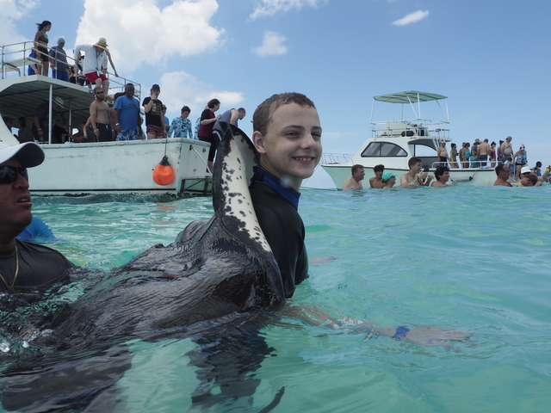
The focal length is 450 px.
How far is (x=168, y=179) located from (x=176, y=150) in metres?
0.75

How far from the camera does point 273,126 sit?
102 inches

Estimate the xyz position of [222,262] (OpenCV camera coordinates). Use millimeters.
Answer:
(-262, 279, 2230)

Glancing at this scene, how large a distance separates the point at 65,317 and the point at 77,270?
977 mm

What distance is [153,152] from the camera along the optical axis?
11281 millimetres

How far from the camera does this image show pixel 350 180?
14.9 meters

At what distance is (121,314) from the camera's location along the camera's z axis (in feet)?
6.55

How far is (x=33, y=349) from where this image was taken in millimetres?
1926

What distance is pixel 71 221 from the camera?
7574 millimetres

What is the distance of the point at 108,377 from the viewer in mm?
1702

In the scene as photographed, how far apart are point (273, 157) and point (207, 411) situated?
4.71ft

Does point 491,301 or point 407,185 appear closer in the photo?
point 491,301

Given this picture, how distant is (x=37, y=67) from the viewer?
488 inches

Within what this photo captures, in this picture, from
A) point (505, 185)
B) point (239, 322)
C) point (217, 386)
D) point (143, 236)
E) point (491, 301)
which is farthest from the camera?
point (505, 185)

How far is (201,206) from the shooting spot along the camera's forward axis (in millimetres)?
9492

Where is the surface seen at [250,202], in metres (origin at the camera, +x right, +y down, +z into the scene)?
(-0.14, -0.02, 2.46)

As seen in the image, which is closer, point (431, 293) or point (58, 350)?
point (58, 350)

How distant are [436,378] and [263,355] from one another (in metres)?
0.76

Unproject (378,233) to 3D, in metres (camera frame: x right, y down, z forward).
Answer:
(1.46, 0.38, 6.39)

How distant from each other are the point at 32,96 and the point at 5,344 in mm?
13362

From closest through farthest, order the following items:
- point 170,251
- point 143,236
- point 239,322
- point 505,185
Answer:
point 239,322 → point 170,251 → point 143,236 → point 505,185

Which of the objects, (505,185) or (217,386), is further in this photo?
(505,185)

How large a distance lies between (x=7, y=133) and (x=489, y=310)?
1241 cm
